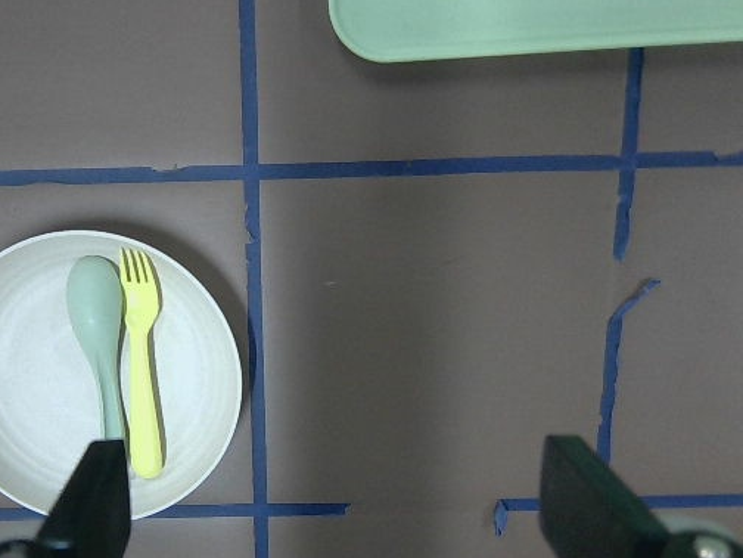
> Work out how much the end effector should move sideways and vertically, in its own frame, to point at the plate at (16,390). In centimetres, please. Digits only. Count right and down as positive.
[-20, 9]
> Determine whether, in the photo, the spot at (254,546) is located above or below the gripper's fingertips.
Below.
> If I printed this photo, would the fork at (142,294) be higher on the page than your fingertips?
Yes.
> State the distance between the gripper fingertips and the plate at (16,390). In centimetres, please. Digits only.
37
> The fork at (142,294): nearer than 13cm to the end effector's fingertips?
No.
